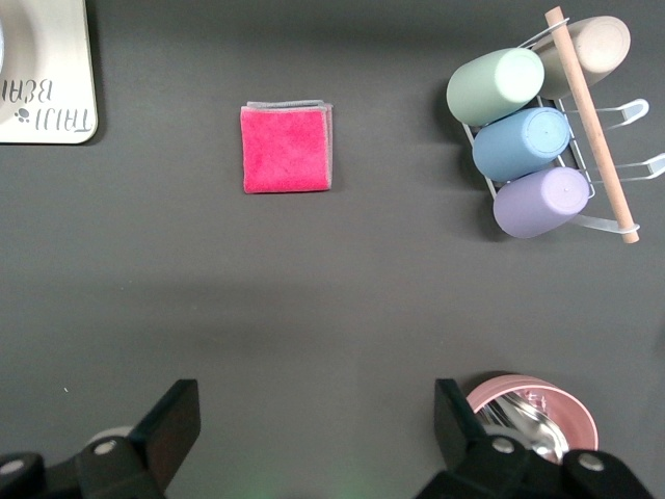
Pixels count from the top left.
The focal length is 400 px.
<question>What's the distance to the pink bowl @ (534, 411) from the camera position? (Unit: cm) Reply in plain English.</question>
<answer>The depth at the pink bowl @ (534, 411) is 57.1 cm.</answer>
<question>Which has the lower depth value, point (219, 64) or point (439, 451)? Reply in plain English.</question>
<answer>Out of point (219, 64) and point (439, 451), closest to the camera is point (219, 64).</answer>
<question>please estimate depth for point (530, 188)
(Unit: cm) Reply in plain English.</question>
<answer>The depth of point (530, 188) is 44.3 cm.</answer>
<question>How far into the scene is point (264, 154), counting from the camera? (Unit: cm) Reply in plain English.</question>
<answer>From the lens, point (264, 154) is about 54.9 cm away.</answer>
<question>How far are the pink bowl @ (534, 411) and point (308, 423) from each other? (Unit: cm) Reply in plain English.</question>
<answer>The distance separating the pink bowl @ (534, 411) and point (308, 423) is roughly 34.2 cm.</answer>
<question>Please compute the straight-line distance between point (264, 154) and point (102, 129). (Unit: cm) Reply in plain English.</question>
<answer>The distance from point (264, 154) to point (102, 129) is 23.8 cm.</answer>
